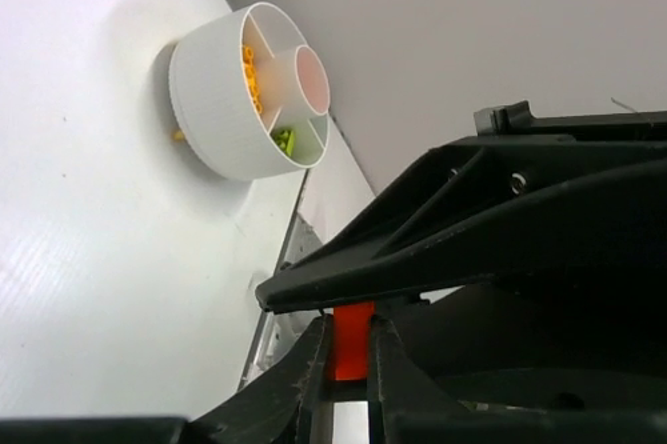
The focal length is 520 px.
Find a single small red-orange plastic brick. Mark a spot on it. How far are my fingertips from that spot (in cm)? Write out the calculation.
Where the fingertips would meet: pixel (352, 328), depth ≈ 14.9 cm
Single small red-orange plastic brick: pixel (354, 340), depth ≈ 14.5 cm
Ahead = object depth - fingertip depth = 14.5 - 14.9 = -0.4 cm
Right of the fingertips ≈ 0.1 cm
Down from the fingertips ≈ 0.3 cm
Distance = sqrt(ahead^2 + right^2 + down^2) = sqrt((-0.4)^2 + 0.1^2 + 0.3^2) = 0.5 cm
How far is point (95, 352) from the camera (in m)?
0.360
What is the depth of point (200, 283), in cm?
47.0
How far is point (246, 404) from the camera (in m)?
0.084
